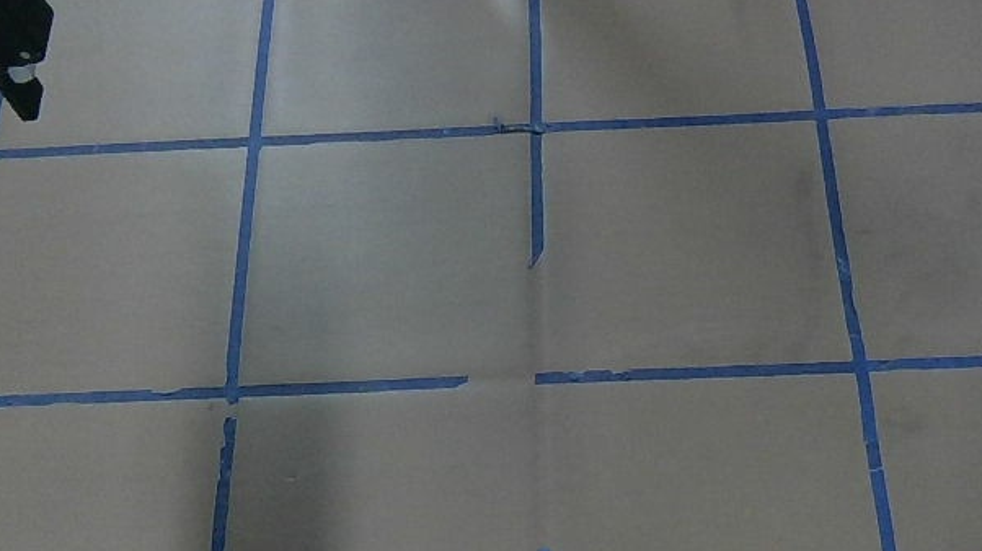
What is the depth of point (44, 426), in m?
0.894
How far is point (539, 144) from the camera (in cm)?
97.8
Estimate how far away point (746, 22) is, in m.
1.022
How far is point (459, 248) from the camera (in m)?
0.939
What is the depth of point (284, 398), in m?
0.893
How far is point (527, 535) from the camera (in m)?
0.831
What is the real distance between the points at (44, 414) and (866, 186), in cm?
68.7
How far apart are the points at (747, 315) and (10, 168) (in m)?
0.645
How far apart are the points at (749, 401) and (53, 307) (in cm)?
56.9
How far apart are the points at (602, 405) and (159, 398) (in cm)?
34.9
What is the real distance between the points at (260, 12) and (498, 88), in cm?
24.2
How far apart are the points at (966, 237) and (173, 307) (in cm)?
64.3
